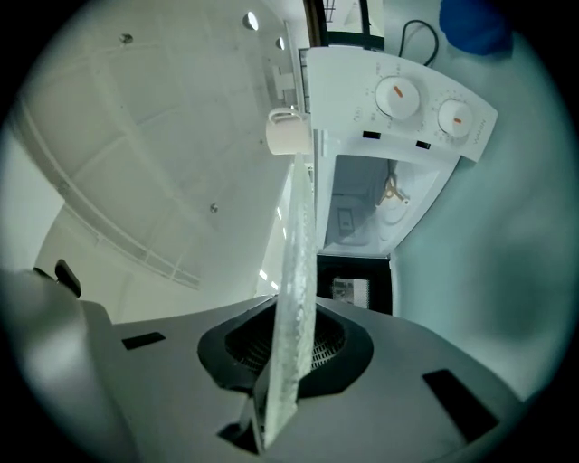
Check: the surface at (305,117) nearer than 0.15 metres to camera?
no

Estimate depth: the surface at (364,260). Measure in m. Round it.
0.37 metres

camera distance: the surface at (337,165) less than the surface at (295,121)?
no

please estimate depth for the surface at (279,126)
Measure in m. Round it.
0.23 metres

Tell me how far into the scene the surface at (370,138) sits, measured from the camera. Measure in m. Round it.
0.15 metres

